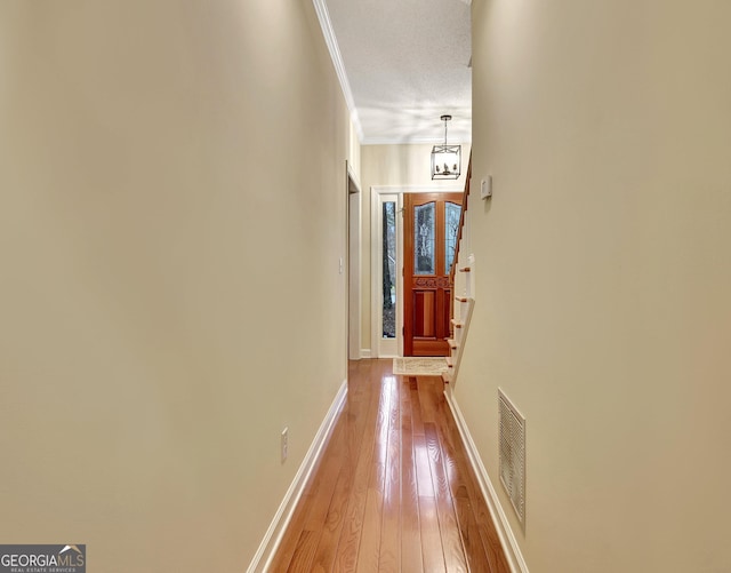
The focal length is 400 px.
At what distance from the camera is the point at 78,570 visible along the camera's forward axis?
0.64 m

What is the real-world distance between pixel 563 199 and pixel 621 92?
32 centimetres

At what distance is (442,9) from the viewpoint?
2.51 metres

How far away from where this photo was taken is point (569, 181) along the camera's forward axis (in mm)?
1029

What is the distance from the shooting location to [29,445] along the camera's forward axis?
556 mm

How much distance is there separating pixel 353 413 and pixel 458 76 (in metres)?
2.87

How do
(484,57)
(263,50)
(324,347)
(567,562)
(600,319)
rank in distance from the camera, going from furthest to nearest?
(324,347), (484,57), (263,50), (567,562), (600,319)

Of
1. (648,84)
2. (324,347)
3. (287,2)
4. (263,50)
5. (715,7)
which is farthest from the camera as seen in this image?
(324,347)

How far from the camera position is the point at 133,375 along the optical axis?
76 centimetres

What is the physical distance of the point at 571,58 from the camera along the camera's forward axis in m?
1.02

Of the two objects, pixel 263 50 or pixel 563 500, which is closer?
pixel 563 500

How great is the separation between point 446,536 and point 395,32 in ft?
9.71

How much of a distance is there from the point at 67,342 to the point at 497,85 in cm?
190

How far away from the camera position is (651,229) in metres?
0.69

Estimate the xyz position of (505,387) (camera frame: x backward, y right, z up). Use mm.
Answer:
(-1673, 580, -417)

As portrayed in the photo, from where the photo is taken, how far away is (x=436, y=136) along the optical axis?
4.80 m

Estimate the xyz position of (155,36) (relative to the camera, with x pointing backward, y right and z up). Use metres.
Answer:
(-0.83, -0.43, 0.51)

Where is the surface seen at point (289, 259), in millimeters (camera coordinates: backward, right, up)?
(-1807, -340, 123)

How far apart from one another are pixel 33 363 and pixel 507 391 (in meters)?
1.52

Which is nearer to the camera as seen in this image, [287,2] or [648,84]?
[648,84]

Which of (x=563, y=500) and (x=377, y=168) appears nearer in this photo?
(x=563, y=500)

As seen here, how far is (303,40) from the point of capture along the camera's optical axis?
6.77ft

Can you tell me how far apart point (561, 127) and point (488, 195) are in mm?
906
